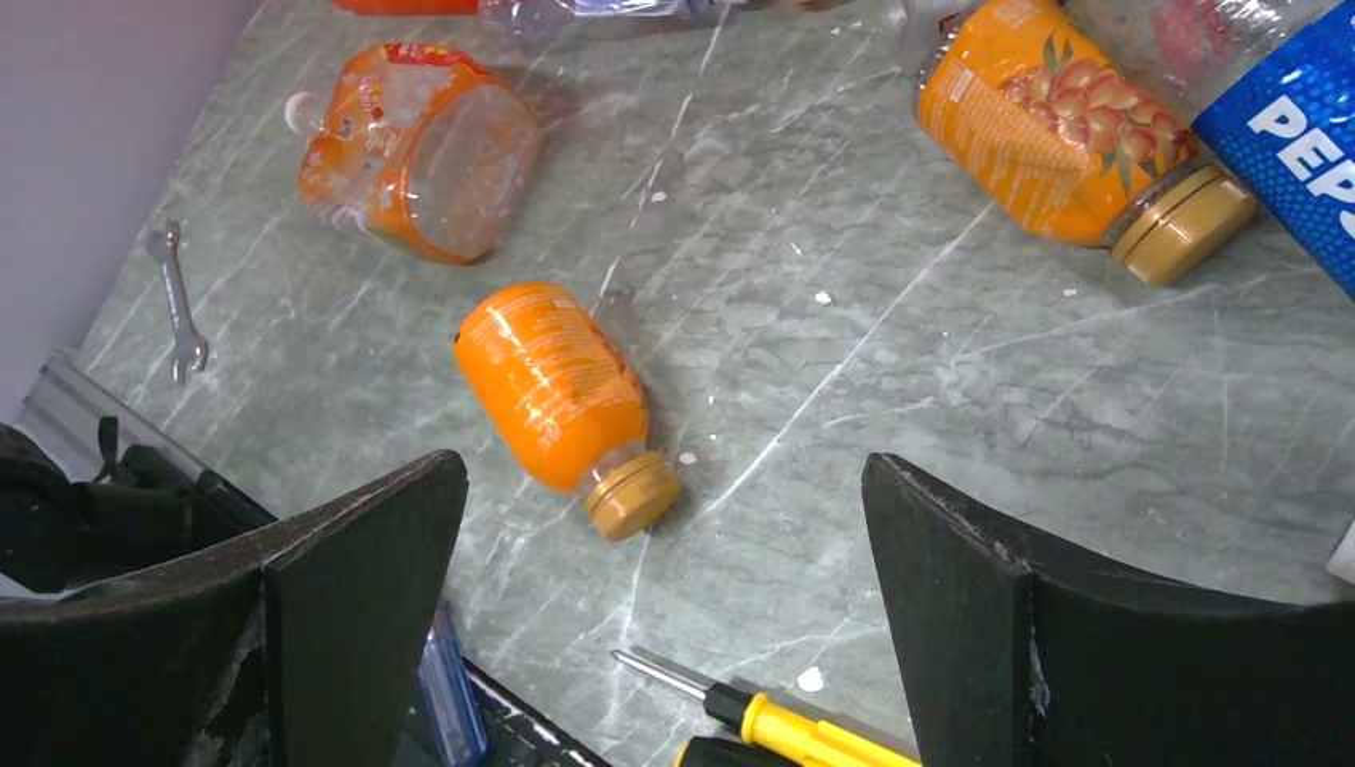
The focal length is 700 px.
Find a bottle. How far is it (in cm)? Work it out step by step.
Position in the image: (552, 382)
Endpoints: (495, 296), (648, 524)
Size in the image = √((648 - 495)² + (524 - 296)²) = 275 px
Real size ≈ 12.1 cm
Depth = focal length · real size / size in the image = 700 · 12.1 / 275 = 30.8 cm
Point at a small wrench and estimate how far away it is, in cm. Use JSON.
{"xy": [162, 246], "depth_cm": 57.7}
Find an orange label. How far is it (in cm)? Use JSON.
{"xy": [1060, 136], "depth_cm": 22.9}
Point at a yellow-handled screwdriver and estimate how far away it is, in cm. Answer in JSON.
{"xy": [754, 726], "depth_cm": 25.7}
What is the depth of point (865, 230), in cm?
31.2
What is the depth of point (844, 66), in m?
0.341
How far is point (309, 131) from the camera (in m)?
0.459
